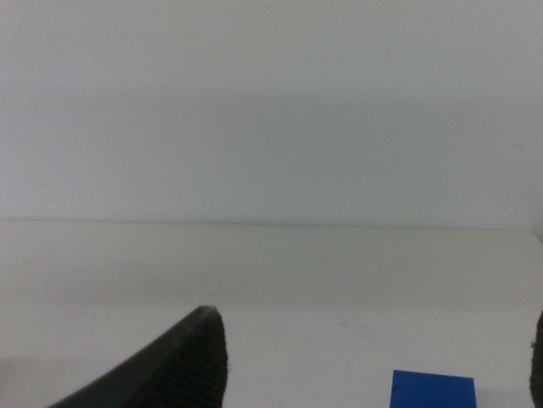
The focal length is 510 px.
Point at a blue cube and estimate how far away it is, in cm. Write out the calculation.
Location: (434, 389)
Endpoints: (391, 388), (474, 388)
Span in the image = 474 - 391 = 83 px
Actual span ≈ 5.2 cm
Distance = focal length * actual span / span in the image = 510 * 5.2 / 83 = 32.0 cm
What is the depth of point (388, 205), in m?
0.657
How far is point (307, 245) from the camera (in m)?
0.615
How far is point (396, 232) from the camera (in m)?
0.651
